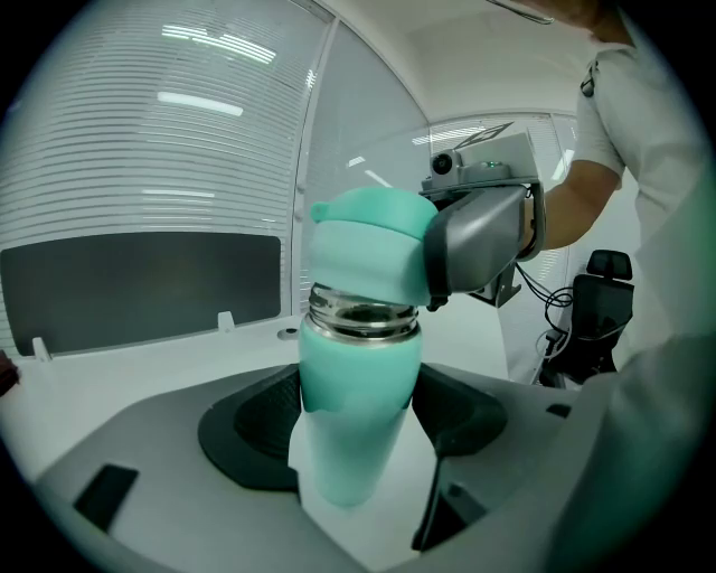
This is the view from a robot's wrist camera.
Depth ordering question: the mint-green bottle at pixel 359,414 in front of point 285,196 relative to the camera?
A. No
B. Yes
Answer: B. Yes
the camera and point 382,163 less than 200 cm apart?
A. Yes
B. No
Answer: A. Yes
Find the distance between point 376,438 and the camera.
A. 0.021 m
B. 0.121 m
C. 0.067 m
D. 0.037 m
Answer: C. 0.067 m
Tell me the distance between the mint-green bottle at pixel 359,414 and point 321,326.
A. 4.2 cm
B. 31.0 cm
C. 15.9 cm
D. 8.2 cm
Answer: A. 4.2 cm
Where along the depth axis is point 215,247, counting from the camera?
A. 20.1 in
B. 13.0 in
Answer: B. 13.0 in
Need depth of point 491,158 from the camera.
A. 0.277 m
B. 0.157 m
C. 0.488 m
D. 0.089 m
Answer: D. 0.089 m
